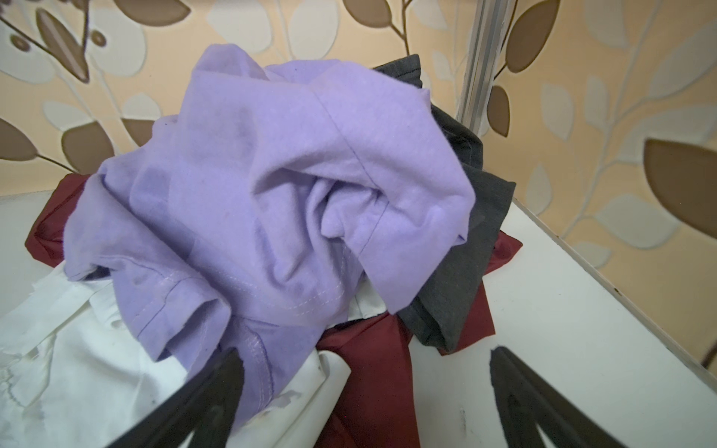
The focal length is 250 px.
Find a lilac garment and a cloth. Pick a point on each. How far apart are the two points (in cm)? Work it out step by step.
Lilac garment: pixel (300, 182), depth ~ 12.6 cm
Cloth: pixel (434, 316), depth ~ 16.2 cm
Difference across the image ~ 10.8 cm
Depth difference = 16.2 - 12.6 = 3.6 cm
Distance = sqrt(difference across the image**2 + depth difference**2) = sqrt(10.8**2 + 3.6**2) = 11.4 cm
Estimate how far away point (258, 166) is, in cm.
10.8
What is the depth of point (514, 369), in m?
0.080
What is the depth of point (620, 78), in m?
0.252
